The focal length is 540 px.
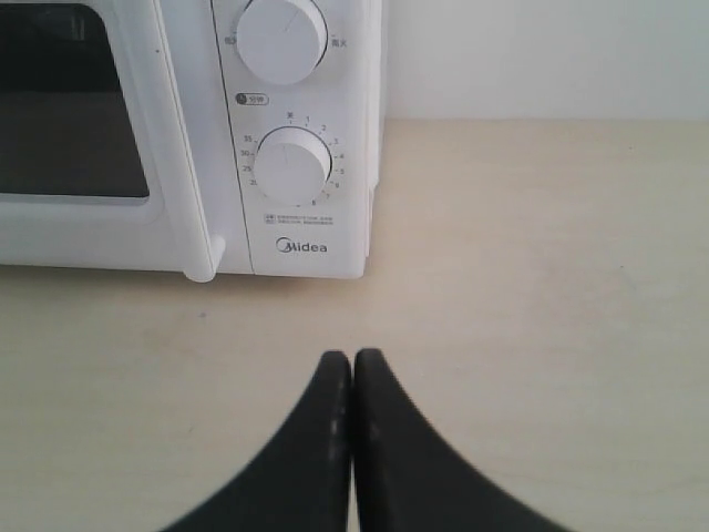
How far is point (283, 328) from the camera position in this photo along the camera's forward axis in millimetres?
374

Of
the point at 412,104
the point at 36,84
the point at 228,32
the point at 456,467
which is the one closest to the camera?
the point at 456,467

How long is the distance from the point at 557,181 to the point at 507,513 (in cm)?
50.6

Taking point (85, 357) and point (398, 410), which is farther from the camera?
point (85, 357)

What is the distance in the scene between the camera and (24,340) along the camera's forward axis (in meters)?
0.371

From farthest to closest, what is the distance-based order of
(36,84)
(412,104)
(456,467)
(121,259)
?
(412,104)
(121,259)
(36,84)
(456,467)

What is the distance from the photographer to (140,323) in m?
0.383

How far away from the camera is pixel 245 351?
1.175ft

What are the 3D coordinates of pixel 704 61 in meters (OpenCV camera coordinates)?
(0.373, -0.192, 0.584)

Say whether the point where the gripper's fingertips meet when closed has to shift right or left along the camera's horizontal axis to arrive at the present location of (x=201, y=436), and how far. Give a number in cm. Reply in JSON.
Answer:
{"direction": "left", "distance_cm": 8.4}

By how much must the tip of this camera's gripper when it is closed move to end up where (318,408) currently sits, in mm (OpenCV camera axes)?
(-5, -5, -30)

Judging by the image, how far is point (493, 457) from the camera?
291 mm

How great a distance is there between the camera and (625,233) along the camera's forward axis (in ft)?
1.488

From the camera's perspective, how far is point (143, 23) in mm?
260

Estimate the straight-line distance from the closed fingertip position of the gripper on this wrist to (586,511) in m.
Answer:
0.210

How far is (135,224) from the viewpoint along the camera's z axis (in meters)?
0.375

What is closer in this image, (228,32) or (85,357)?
(228,32)

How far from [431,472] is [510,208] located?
17.31 inches

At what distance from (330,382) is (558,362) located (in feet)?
0.922

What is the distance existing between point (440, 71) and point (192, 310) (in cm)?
39.3

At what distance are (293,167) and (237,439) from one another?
157 millimetres

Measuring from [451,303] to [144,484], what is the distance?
22.2 cm

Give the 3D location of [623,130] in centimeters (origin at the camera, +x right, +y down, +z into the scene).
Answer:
(30.2, -12.6, 61.6)

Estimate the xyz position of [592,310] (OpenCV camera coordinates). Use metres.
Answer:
(0.165, 0.047, 0.380)

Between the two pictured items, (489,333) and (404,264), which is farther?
(404,264)

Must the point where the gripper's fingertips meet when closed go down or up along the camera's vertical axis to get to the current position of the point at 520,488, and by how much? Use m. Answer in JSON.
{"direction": "down", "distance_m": 0.092}

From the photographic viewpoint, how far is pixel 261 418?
1.035 ft
